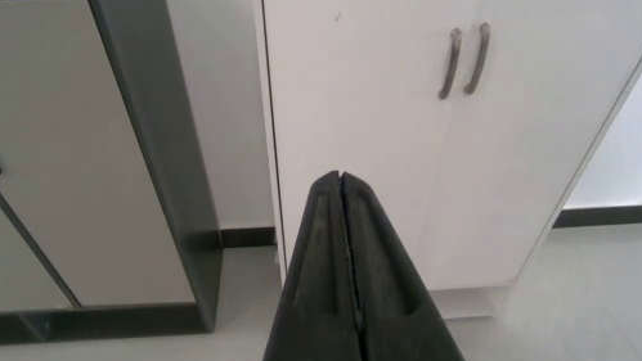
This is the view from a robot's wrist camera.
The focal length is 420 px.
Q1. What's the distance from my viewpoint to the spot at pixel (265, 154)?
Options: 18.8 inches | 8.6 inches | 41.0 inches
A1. 41.0 inches

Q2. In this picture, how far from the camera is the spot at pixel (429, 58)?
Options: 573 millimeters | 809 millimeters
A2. 573 millimeters

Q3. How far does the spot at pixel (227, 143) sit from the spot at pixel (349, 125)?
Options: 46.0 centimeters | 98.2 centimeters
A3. 46.0 centimeters

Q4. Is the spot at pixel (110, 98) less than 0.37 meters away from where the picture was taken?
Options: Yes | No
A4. No

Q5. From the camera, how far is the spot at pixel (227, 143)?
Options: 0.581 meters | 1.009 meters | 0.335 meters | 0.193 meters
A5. 1.009 meters

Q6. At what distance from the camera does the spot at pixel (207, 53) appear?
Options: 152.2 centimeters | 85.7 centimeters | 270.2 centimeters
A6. 85.7 centimeters

